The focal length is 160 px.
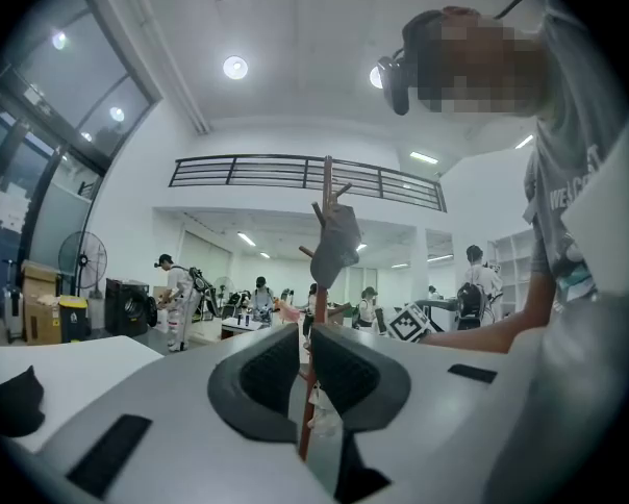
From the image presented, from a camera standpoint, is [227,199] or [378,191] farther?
[378,191]

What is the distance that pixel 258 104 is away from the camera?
260.9 cm

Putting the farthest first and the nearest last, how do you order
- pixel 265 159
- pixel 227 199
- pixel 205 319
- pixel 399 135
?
pixel 205 319, pixel 399 135, pixel 265 159, pixel 227 199

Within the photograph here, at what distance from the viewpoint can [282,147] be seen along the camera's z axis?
2905 mm

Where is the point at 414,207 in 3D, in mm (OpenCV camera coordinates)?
(1894, -820, 2634)

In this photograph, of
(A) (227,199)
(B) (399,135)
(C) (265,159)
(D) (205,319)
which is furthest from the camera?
(D) (205,319)

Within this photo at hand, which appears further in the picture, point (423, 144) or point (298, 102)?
point (423, 144)

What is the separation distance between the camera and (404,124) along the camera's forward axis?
9.370 ft

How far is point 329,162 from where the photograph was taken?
0.56 m

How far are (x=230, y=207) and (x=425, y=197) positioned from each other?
3.89 metres

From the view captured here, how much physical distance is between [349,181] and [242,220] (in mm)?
2533

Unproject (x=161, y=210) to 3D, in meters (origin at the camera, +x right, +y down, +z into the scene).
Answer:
(-3.177, -0.852, 2.398)

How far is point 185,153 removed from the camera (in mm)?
2701

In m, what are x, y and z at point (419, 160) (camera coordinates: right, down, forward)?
(3.139, -2.677, 3.815)

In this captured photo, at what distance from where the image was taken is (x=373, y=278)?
6418mm

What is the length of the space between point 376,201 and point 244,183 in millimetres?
2440

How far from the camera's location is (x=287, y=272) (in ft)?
21.41

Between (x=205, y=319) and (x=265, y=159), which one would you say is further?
(x=205, y=319)

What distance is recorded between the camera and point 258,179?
2693 millimetres

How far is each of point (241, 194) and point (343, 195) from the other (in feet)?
5.77

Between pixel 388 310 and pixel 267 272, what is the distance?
5449 millimetres

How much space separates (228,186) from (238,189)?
0.22 m

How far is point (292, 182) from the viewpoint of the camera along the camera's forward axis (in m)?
2.73
